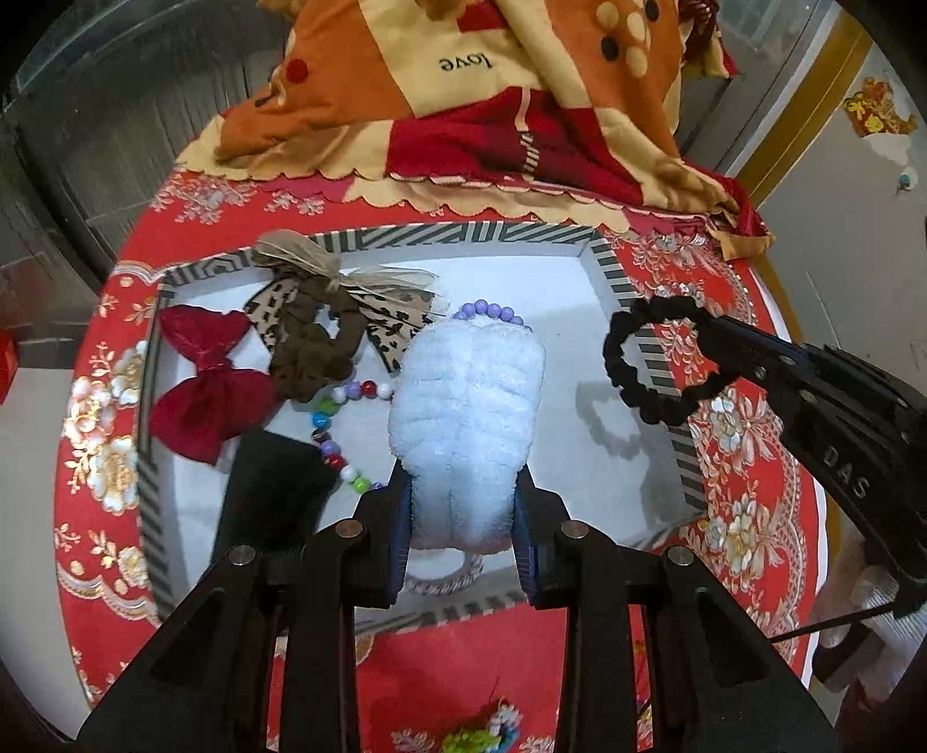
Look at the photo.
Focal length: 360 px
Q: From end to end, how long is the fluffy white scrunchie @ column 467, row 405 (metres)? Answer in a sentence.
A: A ruler laid along the fluffy white scrunchie @ column 467, row 405 would read about 0.071 metres.
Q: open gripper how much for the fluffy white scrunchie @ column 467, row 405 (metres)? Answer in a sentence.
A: The fluffy white scrunchie @ column 467, row 405 is approximately 0.044 metres in width.
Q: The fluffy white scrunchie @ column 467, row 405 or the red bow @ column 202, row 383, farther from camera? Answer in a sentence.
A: When the fluffy white scrunchie @ column 467, row 405 and the red bow @ column 202, row 383 are compared by camera distance, the farther is the red bow.
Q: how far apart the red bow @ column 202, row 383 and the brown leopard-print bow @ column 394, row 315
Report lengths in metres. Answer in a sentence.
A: The Euclidean distance from the red bow @ column 202, row 383 to the brown leopard-print bow @ column 394, row 315 measures 0.123 metres.
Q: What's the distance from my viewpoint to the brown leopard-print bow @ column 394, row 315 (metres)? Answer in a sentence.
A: The distance from the camera to the brown leopard-print bow @ column 394, row 315 is 0.209 metres.
